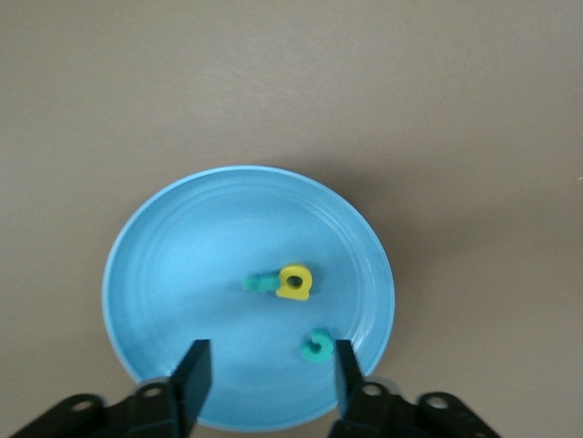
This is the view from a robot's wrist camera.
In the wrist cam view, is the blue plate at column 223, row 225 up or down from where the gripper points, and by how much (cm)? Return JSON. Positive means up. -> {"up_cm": 5.3}
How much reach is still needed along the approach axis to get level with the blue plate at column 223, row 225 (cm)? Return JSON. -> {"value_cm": 8.9}
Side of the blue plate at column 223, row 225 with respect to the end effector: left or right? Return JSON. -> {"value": "left"}
